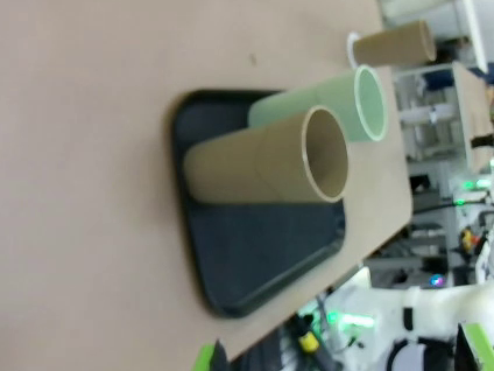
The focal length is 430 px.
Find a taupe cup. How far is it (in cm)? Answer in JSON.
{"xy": [293, 159], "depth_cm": 34.8}
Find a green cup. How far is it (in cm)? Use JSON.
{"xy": [352, 95], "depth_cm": 44.8}
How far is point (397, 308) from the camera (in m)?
0.918
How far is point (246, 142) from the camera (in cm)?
38.4
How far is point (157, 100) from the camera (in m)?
0.412
